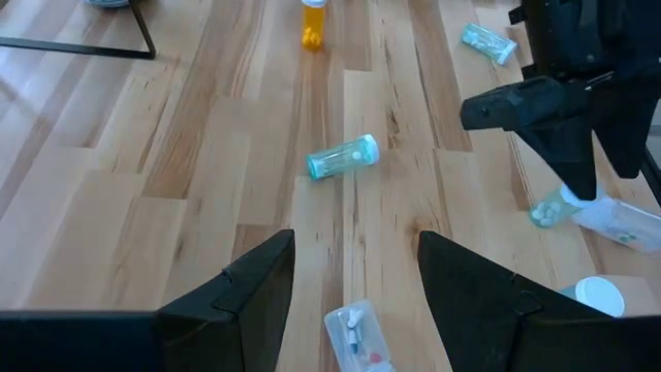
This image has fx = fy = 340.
- How much distance separates the camera from pixel <224, 210>? Roughly is fine. Tell me briefly.
- Relative to the camera, pixel <224, 210> sits at a depth of 11 inches.
- Estimate the camera's range to pixel <289, 266>. Roughly is fine. Tell me briefly.
- Relative to the camera, pixel <289, 266> sits at a depth of 4 inches.
- Check whether the distance from the camera to pixel <301, 31> is below 7 inches. Reply YES or NO.
- NO.
